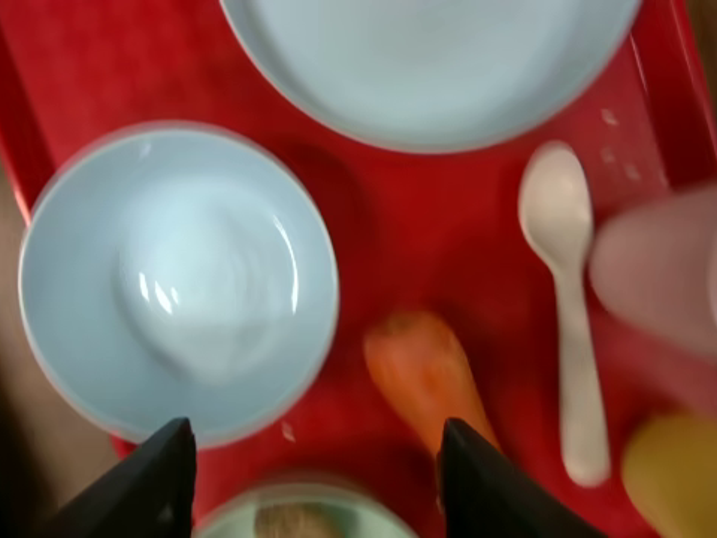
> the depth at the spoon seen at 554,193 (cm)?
About 21.4 cm.
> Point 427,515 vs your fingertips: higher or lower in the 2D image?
Lower.
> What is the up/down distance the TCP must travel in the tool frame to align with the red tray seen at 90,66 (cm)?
Up 5.9 cm.
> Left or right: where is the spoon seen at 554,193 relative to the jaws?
Right.
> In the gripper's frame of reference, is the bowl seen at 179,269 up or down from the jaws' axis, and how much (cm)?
Down 2.5 cm.
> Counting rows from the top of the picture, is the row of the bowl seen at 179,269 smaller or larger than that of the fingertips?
Smaller.
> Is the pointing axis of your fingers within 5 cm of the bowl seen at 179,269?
No.
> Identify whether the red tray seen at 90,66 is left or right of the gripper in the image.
Left.
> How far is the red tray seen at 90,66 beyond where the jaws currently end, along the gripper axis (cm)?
About 16.5 cm.
